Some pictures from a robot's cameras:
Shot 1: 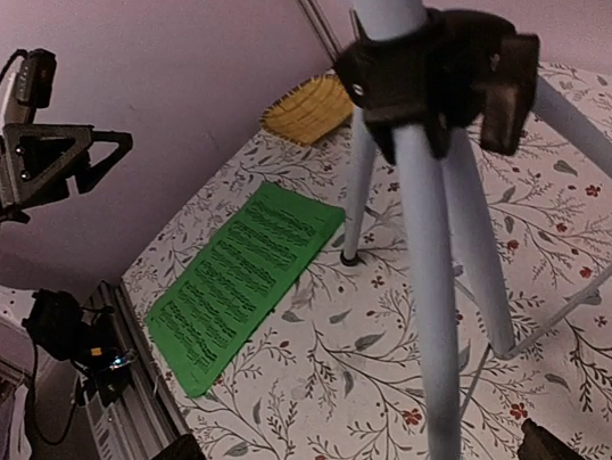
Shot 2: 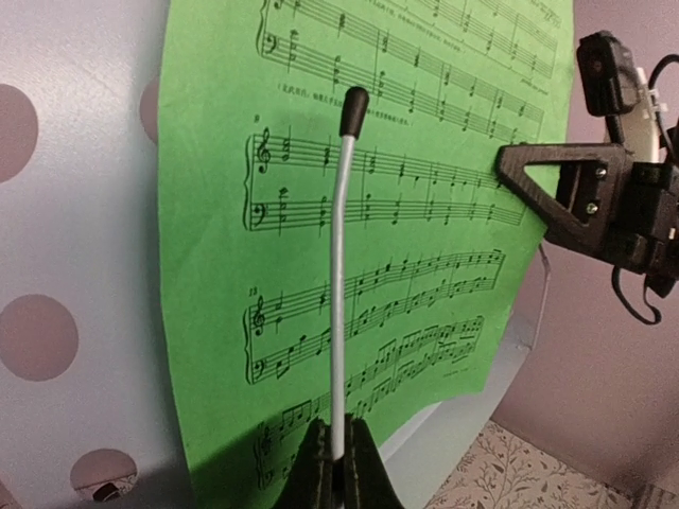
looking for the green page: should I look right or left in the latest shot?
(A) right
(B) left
A
